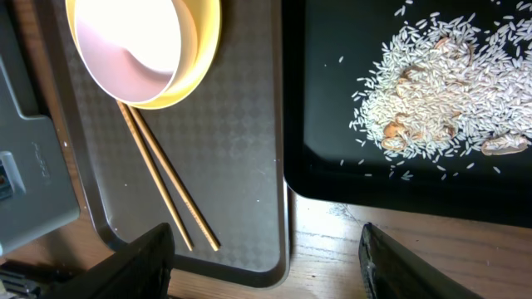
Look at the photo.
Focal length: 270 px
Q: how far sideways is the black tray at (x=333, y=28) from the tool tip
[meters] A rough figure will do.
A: right by 0.06
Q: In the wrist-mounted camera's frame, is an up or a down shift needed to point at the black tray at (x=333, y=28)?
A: up
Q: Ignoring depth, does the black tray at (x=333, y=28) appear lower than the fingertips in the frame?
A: no
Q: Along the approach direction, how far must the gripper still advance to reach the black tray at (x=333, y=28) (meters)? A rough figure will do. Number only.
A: 0.18
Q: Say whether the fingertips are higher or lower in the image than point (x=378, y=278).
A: higher
